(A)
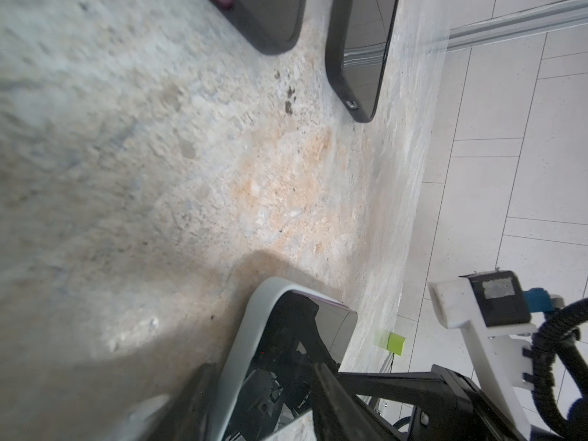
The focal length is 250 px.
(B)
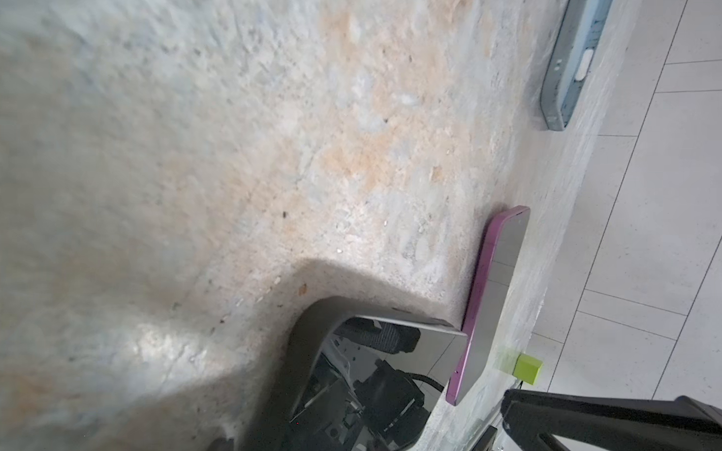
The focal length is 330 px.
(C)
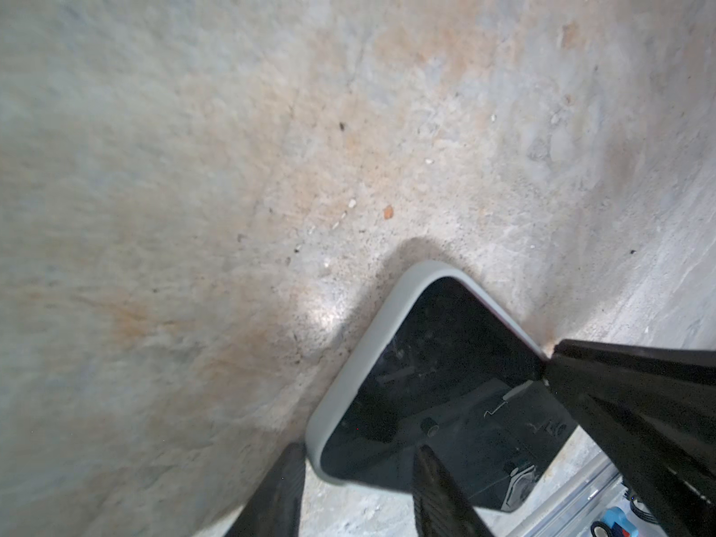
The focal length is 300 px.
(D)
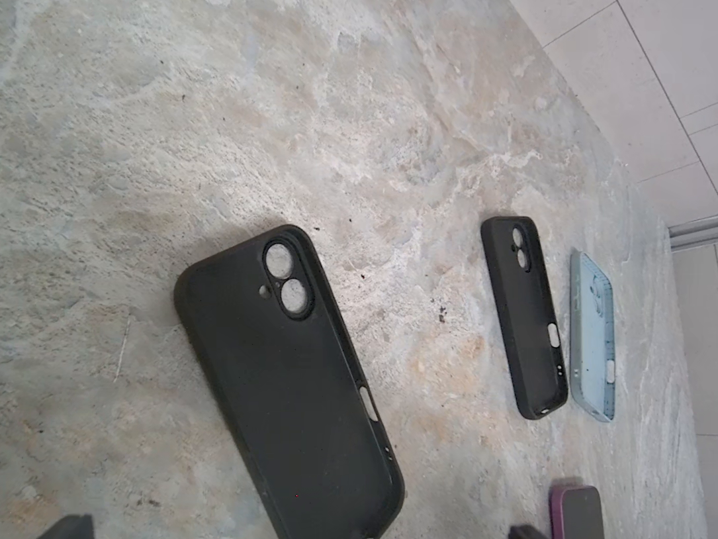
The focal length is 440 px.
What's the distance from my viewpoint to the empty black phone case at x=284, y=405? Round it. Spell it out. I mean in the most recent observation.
twenty centimetres
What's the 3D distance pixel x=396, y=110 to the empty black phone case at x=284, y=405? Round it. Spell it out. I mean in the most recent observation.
twenty-one centimetres
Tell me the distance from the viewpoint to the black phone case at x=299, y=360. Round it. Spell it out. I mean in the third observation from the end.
nine centimetres
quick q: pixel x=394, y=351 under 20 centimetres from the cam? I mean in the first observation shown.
no
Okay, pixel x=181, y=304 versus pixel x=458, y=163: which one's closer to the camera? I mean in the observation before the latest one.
pixel x=181, y=304
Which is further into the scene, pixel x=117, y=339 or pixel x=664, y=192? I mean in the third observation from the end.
pixel x=664, y=192
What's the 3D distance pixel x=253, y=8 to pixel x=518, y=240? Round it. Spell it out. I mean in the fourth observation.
twenty-eight centimetres
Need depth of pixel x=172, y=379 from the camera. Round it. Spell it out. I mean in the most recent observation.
seventeen centimetres
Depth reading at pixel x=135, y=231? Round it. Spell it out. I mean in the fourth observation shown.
seventeen centimetres
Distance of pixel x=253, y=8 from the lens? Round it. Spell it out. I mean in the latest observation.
twenty-four centimetres
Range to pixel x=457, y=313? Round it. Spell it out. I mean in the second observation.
twenty-four centimetres
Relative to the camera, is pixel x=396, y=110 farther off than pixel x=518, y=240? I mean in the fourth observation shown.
no
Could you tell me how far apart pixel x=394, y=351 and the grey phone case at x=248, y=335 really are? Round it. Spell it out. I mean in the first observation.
fifty-seven centimetres
